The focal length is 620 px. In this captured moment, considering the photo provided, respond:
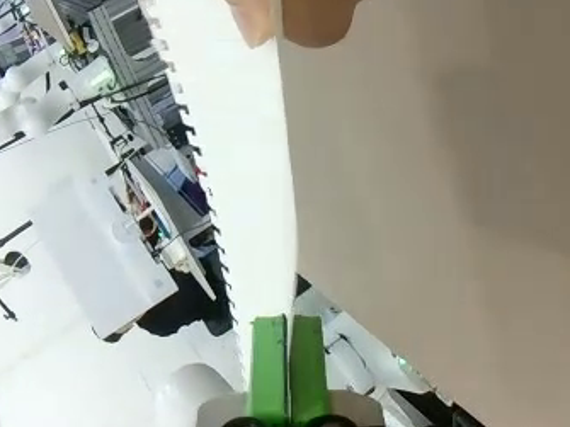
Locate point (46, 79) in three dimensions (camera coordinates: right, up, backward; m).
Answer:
(-0.890, 0.493, -2.155)

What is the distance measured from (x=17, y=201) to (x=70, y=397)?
113.8cm

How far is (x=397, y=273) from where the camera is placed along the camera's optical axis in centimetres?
47.6

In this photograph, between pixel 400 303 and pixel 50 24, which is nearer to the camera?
pixel 400 303

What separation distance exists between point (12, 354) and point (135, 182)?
166.3cm

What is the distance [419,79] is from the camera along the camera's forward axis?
0.297 m

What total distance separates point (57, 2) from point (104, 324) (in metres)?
1.191

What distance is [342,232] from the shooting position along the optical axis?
534 mm

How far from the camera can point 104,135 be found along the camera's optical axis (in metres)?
2.721

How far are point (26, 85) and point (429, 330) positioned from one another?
2069 mm

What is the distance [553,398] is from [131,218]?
6.983ft

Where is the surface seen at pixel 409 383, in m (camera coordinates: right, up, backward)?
(0.166, -0.232, -0.810)

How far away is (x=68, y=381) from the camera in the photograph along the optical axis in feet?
10.960

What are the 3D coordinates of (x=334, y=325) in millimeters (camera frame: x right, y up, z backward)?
(64, -148, -806)

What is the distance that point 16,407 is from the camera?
128.08 inches

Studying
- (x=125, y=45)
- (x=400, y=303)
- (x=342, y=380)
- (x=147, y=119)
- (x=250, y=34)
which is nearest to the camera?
(x=250, y=34)

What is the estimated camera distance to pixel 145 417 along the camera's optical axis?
10.687ft

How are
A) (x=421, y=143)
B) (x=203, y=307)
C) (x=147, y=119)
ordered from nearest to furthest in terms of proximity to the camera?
(x=421, y=143) < (x=147, y=119) < (x=203, y=307)

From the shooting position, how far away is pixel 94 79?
2.101 metres

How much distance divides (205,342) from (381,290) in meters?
3.115

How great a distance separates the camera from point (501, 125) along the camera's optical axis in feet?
0.857

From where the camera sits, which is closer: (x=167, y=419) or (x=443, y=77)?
(x=443, y=77)

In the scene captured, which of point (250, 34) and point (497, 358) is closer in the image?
point (250, 34)
